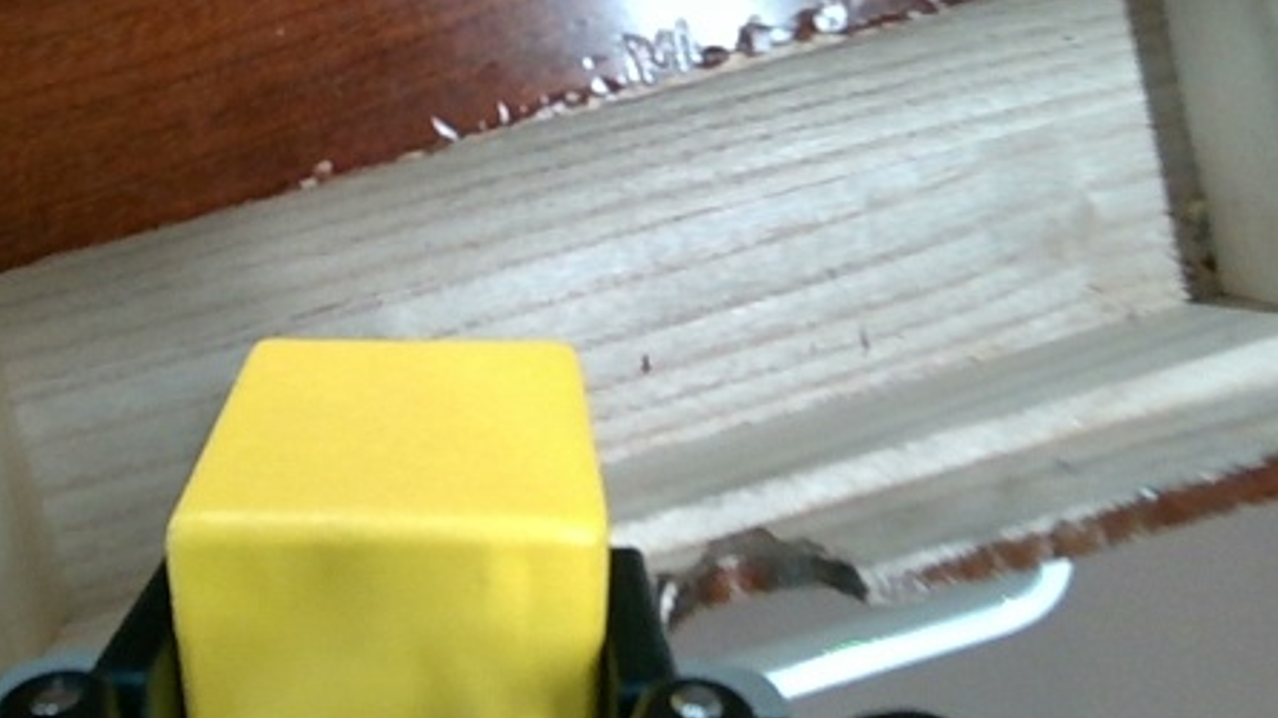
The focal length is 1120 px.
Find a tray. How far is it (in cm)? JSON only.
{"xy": [624, 285], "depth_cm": 27.3}
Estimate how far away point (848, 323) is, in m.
0.277
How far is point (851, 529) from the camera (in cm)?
23.1
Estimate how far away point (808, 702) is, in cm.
35.9
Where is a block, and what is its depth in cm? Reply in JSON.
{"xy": [394, 676], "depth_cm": 12.8}
